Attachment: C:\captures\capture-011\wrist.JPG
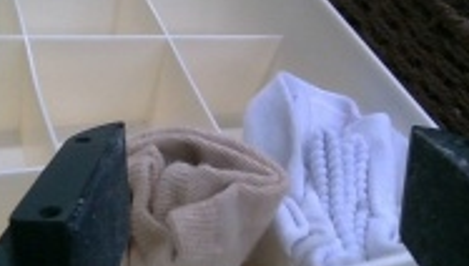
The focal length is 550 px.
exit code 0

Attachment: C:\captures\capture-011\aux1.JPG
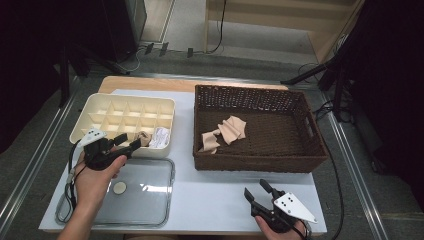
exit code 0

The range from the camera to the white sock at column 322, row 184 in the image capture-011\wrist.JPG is 7.0 inches.
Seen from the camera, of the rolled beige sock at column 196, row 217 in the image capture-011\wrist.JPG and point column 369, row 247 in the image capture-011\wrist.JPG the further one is point column 369, row 247 in the image capture-011\wrist.JPG.
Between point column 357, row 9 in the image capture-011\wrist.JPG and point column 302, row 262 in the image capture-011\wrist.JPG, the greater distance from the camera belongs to point column 357, row 9 in the image capture-011\wrist.JPG.
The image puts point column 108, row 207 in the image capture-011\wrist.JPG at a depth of 3.4 inches.
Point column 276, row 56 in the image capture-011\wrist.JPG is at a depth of 10.0 inches.
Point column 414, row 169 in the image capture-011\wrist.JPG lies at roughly 3.9 inches from the camera.
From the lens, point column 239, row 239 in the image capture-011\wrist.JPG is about 5.5 inches away.
